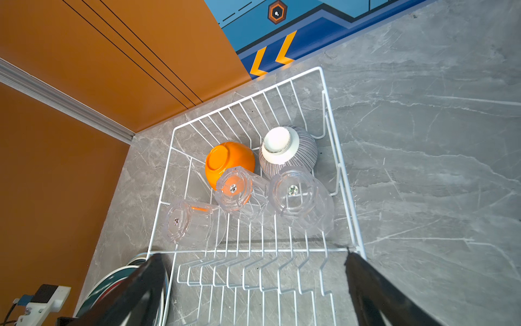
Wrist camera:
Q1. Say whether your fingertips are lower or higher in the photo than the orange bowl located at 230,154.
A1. Lower.

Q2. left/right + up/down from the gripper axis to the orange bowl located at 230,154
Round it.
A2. Left: 0.04 m / down: 0.07 m.

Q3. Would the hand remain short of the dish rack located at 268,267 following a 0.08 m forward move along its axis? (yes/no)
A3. Yes.

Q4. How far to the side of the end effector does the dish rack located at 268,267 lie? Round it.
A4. Right: 0.03 m.

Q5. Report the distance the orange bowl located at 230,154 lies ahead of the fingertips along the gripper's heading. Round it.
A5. 0.26 m.

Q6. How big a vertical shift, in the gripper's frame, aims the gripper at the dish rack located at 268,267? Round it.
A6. Down: 0.22 m.

